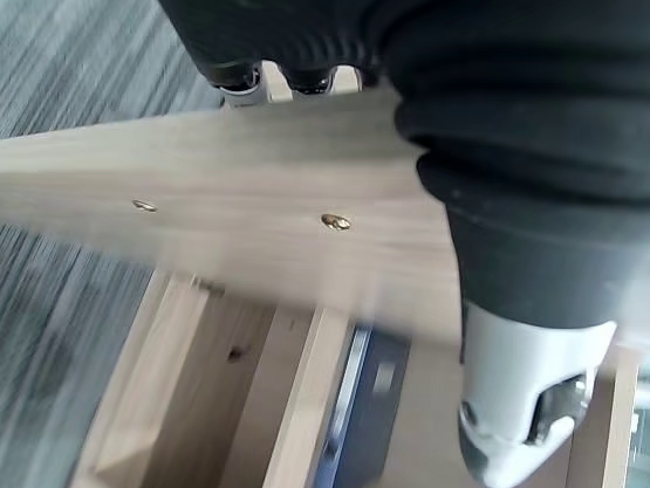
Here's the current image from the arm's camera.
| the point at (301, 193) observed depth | 120 mm |
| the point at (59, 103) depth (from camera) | 640 mm |
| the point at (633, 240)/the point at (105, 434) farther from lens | The point at (105, 434) |
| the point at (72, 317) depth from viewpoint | 676 mm |
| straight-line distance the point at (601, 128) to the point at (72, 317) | 807 mm |
